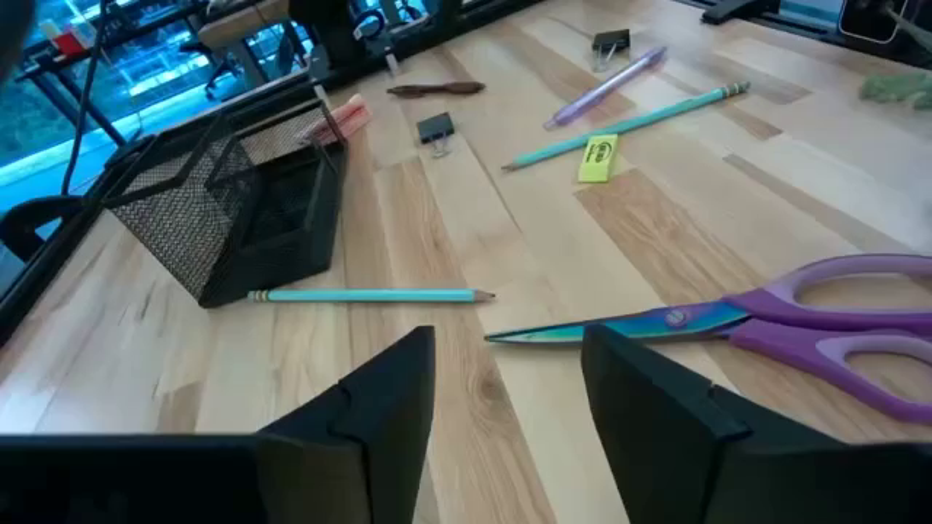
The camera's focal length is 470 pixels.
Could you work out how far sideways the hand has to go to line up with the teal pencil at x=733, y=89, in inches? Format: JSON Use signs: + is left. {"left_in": -7.2}
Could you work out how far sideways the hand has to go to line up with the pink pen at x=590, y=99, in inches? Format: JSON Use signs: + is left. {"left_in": -3.6}
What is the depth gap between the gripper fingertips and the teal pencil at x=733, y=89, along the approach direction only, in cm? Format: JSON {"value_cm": 27.1}
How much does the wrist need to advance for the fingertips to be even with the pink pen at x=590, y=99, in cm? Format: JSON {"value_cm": 32.7}
